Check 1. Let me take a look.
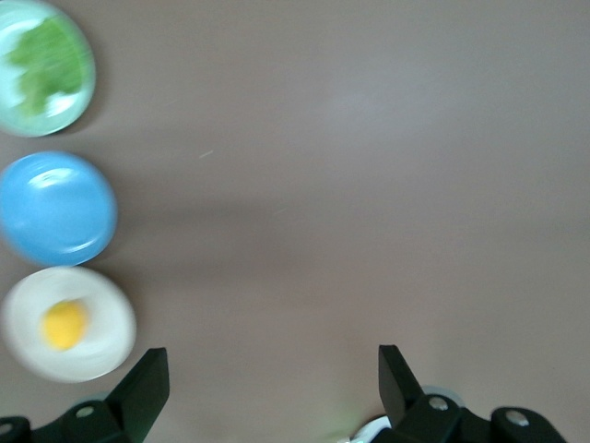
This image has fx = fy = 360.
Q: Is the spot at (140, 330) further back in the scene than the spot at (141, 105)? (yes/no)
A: yes
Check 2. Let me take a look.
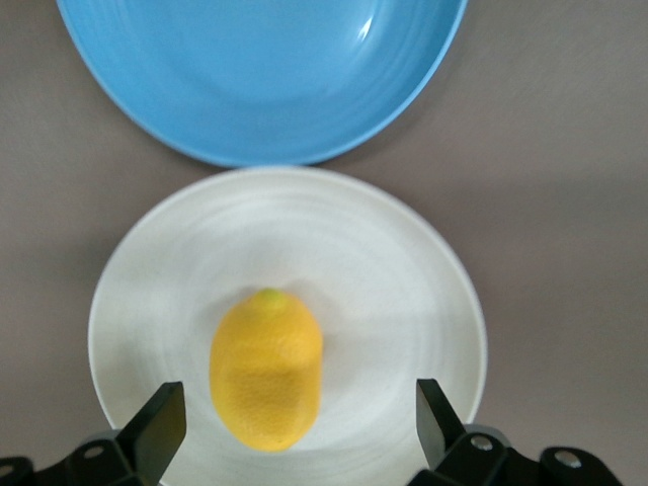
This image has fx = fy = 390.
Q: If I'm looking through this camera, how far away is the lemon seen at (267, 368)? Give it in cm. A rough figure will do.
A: 19 cm
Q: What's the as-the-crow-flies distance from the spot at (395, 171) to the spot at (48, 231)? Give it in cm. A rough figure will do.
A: 21 cm
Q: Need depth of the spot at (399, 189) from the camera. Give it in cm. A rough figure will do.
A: 23 cm
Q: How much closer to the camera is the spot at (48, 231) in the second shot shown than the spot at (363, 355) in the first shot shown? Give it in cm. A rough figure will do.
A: 45 cm
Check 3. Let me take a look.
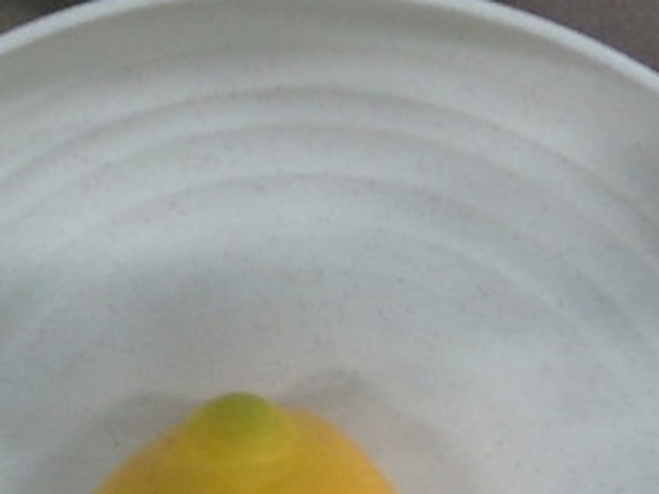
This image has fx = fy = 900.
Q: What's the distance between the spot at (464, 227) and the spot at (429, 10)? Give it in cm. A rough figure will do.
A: 4 cm
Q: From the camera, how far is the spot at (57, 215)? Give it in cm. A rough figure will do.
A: 16 cm
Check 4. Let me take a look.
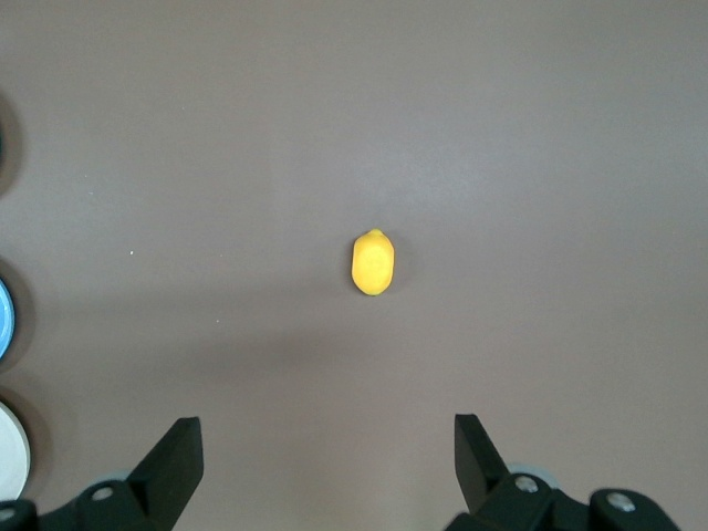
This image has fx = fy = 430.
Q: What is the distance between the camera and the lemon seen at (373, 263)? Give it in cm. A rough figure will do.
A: 57 cm
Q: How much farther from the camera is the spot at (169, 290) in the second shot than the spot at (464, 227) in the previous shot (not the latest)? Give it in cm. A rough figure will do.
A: 7 cm
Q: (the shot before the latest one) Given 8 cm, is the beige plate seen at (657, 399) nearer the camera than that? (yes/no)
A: no
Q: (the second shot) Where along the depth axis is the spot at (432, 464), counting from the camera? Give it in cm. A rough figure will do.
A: 12 cm
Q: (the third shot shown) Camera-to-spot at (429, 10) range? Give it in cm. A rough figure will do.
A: 14 cm
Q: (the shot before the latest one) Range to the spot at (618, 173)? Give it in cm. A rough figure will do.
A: 15 cm
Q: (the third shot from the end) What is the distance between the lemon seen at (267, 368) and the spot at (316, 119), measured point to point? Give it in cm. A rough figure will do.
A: 13 cm
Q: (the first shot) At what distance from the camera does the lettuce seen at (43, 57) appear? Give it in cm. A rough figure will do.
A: 57 cm
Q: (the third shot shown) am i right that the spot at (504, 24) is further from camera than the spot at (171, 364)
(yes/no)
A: no
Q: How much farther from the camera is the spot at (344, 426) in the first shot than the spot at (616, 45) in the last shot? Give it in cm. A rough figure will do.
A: 14 cm
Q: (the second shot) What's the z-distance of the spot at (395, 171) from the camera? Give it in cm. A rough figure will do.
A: 23 cm
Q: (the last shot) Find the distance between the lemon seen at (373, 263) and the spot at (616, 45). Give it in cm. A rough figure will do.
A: 46 cm
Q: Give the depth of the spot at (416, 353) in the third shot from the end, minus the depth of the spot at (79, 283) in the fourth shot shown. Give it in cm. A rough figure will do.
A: -40 cm
